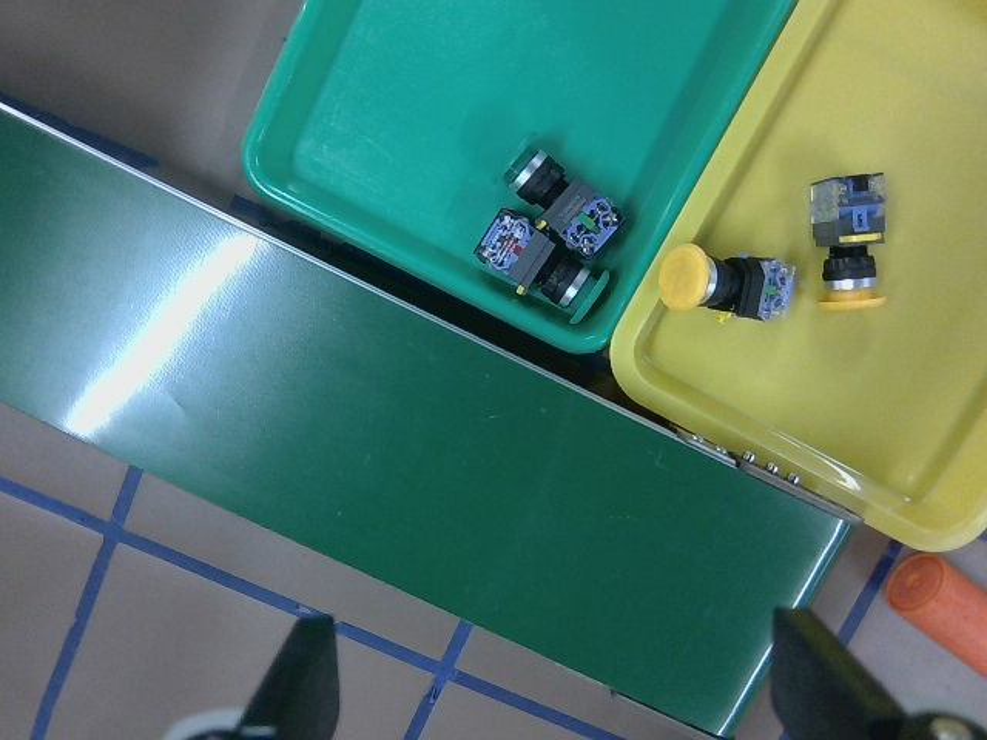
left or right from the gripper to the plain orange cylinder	right
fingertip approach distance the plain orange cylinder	28 cm
